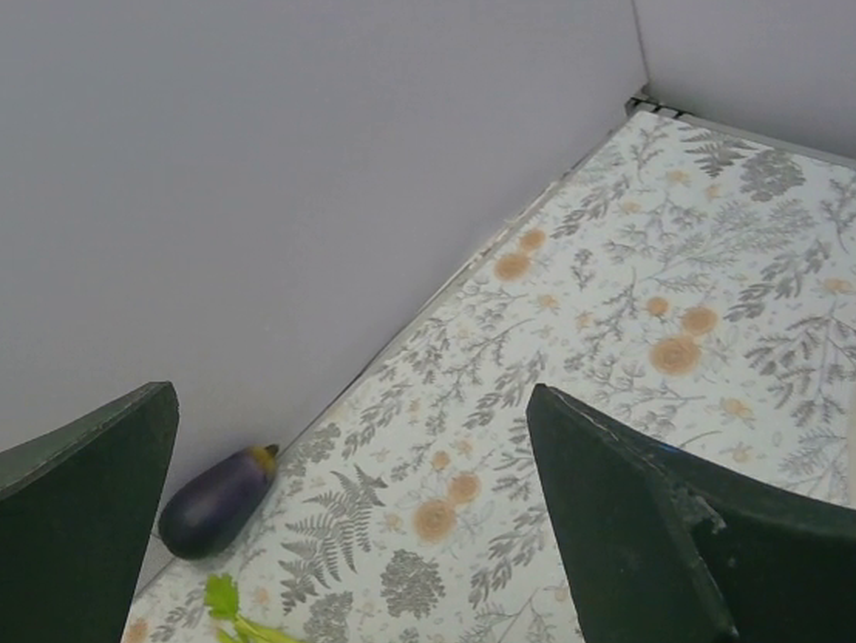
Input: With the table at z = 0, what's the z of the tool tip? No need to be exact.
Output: 408 mm.
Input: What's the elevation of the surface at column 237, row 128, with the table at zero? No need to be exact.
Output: 300 mm.
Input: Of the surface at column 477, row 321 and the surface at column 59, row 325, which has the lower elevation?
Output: The surface at column 477, row 321.
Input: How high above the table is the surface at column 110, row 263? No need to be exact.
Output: 291 mm.
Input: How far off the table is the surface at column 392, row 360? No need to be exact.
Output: 0 mm.
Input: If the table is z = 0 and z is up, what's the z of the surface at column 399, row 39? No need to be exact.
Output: 259 mm.
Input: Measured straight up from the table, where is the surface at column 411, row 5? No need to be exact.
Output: 276 mm.
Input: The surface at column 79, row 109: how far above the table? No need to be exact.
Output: 392 mm.
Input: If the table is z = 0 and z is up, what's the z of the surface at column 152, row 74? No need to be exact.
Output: 375 mm.
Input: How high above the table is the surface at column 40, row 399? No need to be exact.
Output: 247 mm.
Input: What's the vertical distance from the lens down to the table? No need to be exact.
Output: 523 mm.
